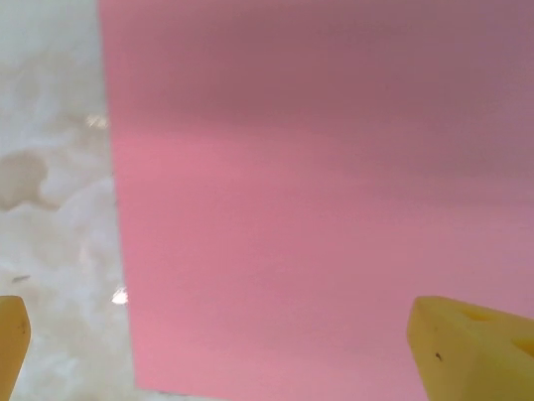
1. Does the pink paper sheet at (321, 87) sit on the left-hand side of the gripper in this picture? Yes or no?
No.
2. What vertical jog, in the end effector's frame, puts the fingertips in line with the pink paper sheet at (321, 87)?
You'd move 3.7 centimeters up.
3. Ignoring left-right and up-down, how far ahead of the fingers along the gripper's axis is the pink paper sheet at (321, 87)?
Still 6.9 centimeters.
